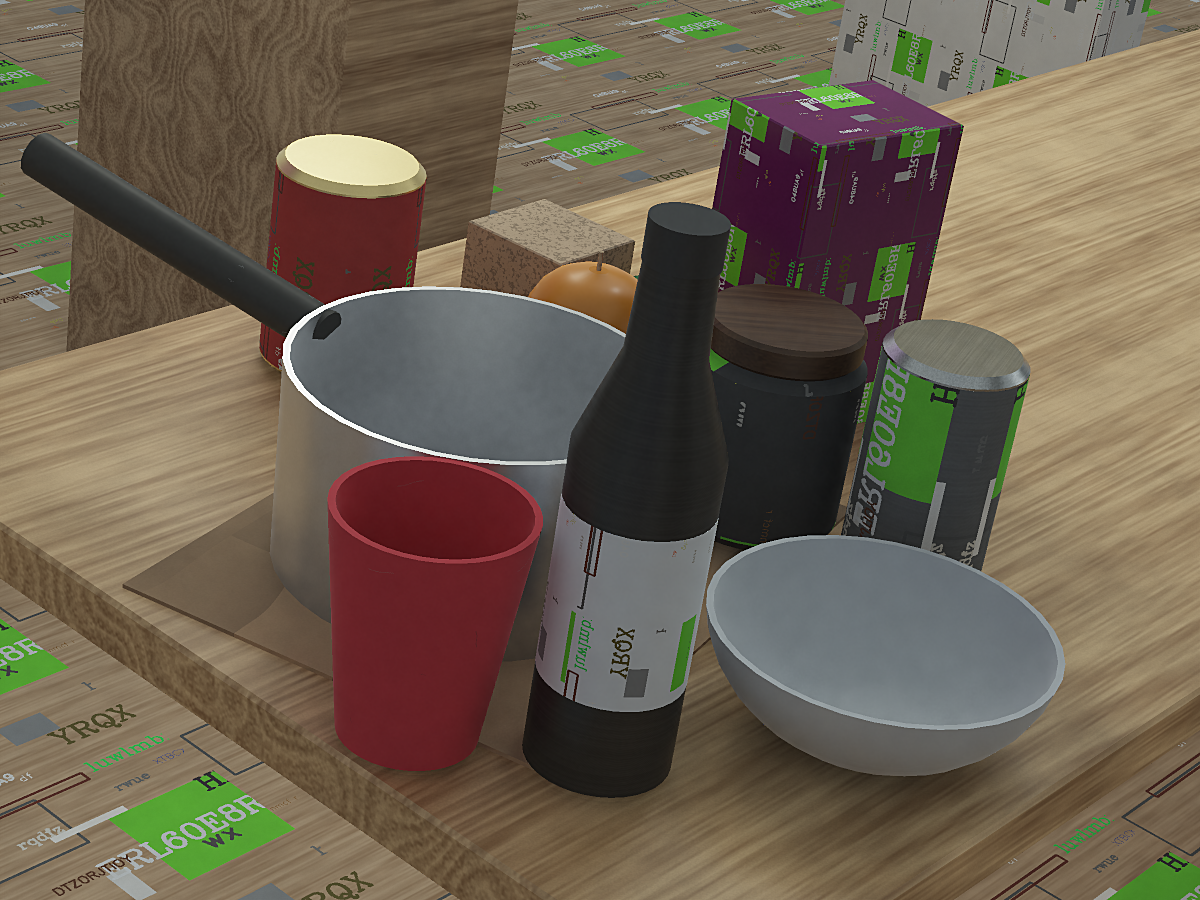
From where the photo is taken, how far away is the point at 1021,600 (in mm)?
1064

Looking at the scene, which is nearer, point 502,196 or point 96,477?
point 96,477

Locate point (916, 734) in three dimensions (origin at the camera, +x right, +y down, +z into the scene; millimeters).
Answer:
(122, 109, 965)

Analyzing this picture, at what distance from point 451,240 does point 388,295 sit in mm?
1405

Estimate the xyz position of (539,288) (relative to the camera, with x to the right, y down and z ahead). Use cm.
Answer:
(-3.1, -8.2, 126.8)

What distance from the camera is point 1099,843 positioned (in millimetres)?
2182

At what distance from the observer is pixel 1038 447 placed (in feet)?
4.31

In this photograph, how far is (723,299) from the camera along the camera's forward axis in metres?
1.16

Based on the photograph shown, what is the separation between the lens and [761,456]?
1138mm

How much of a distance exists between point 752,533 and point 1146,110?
82.6 cm

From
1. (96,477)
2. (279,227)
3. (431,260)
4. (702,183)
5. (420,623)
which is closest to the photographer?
(420,623)

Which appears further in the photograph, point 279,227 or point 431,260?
point 431,260

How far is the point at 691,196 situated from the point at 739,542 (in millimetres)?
452

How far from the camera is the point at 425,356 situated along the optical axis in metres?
1.16

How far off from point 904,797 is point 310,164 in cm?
43.8

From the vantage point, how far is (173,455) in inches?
46.12

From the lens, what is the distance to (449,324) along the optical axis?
1154 mm

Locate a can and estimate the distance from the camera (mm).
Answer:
(937, 438), 1092 mm

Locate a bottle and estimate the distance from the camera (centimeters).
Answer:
(635, 529), 92.0 centimeters
